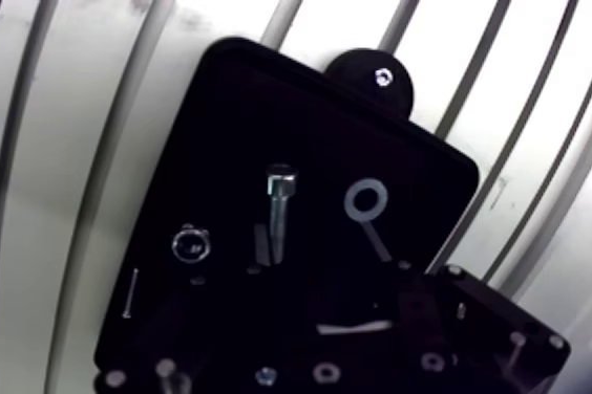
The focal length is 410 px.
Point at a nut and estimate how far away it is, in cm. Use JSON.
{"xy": [189, 246], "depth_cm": 19.0}
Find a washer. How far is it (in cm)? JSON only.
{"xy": [365, 200], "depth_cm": 19.3}
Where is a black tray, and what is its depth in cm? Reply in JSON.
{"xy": [240, 116], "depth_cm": 16.8}
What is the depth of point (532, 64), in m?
0.174
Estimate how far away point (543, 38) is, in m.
0.167
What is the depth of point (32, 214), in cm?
19.0
